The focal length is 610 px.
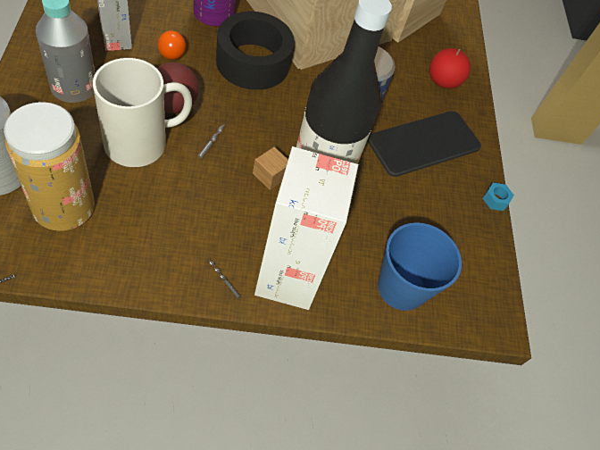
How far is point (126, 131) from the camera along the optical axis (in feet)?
2.351

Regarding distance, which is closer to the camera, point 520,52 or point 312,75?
point 312,75

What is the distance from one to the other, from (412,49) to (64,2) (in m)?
0.529

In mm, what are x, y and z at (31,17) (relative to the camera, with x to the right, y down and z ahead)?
(-394, -305, 884)

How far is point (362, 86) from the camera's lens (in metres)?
0.603

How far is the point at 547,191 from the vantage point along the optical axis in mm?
1991

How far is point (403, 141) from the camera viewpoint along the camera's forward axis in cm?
86.1

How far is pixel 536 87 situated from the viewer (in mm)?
2246

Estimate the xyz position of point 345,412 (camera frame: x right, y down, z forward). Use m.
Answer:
(0.113, 0.463, 1.507)

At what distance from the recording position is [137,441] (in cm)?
139.3

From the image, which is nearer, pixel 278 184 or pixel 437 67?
pixel 278 184

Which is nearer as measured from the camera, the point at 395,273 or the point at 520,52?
the point at 395,273

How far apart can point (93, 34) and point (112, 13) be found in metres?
0.080

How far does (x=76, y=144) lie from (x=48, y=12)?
20.0 centimetres

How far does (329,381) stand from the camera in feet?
5.058

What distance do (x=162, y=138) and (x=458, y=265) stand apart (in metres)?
0.393

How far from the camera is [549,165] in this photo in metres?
2.052

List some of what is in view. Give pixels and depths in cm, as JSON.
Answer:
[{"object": "phone", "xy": [423, 143], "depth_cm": 86.5}, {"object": "jar", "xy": [50, 164], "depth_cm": 60.4}, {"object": "nut", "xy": [495, 201], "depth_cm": 81.9}, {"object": "ball", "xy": [171, 45], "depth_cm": 85.2}]
